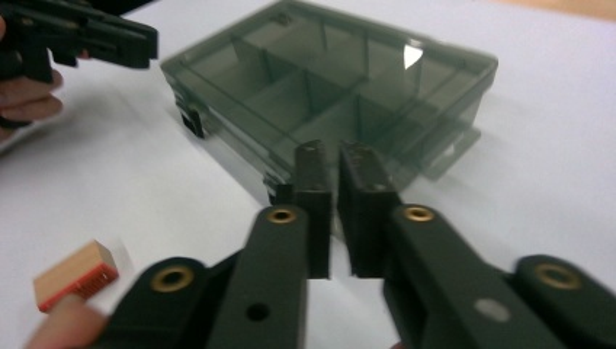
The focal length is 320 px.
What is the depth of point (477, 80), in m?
0.172
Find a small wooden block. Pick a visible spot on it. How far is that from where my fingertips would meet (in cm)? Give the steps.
Where the fingertips would meet: at (332, 192), depth ~ 11.2 cm
Small wooden block: at (84, 272), depth ~ 17.0 cm
Ahead = object depth - fingertip depth = 17.0 - 11.2 = 5.8 cm
Right of the fingertips ~ -12.9 cm
Down from the fingertips ~ 4.7 cm
Straight-line distance = sqrt(ahead**2 + right**2 + down**2) = sqrt(5.8**2 + (-12.9)**2 + 4.7**2) = 14.9 cm
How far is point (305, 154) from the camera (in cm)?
9.7
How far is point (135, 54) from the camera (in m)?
0.230
